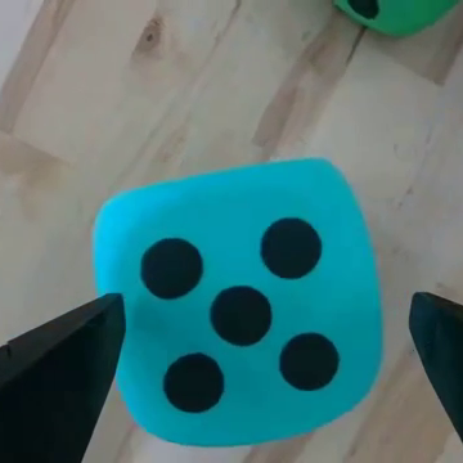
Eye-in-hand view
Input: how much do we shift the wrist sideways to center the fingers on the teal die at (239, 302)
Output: Left 8 mm
